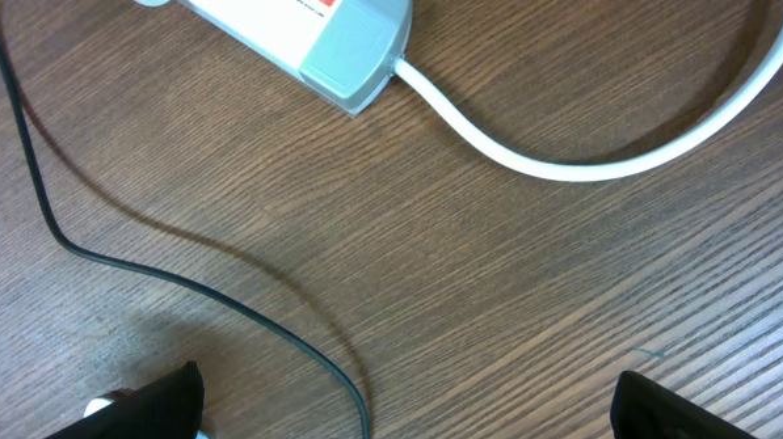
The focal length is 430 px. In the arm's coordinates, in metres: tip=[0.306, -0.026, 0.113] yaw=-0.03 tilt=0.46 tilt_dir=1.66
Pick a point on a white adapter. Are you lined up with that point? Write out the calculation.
White adapter: pixel (331, 39)
Going straight down, the gripper lands at: (422, 309)
Error right in the image ~ -0.043 m
Error up in the image ~ 0.128 m
Image right, in the arm's axes = (cos(yaw), sin(yaw)) = (cos(-0.03), sin(-0.03)) = (1.000, -0.030)
Image up, in the arm's axes = (-sin(yaw), cos(yaw)) = (0.030, 1.000)
Move = error right * image right + error up * image up = -0.043 * (1.000, -0.030) + 0.128 * (0.030, 1.000) = (-0.039, 0.129) m
New position = tip + move = (0.306, -0.026) + (-0.039, 0.129) = (0.267, 0.103) m
Distance to move = sqrt((-0.039)**2 + 0.129**2) = 0.135 m
Lined up (within 0.02 m)? 0.135 >= 0.02, so no
